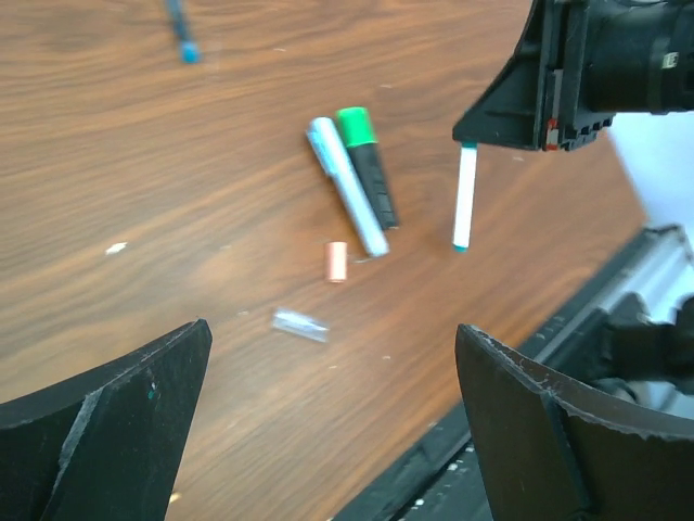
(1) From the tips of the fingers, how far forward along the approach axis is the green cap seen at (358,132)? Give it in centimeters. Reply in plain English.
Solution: To be level with the green cap seen at (358,132), the gripper must still advance 23.4 cm.
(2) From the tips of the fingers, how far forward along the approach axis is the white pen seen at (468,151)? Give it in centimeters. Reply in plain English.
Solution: To be level with the white pen seen at (468,151), the gripper must still advance 21.3 cm.
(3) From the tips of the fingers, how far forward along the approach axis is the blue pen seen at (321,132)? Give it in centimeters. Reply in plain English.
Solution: To be level with the blue pen seen at (321,132), the gripper must still advance 21.5 cm.
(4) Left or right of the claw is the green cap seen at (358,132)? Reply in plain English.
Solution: For alignment with the green cap seen at (358,132), the direction of travel is right.
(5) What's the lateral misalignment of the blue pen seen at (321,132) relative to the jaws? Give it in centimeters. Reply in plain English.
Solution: Measured sideways from the fingers, the position of the blue pen seen at (321,132) is 1.6 cm left.
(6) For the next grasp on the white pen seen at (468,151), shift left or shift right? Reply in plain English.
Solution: From the hand's current position, the white pen seen at (468,151) is to the right.
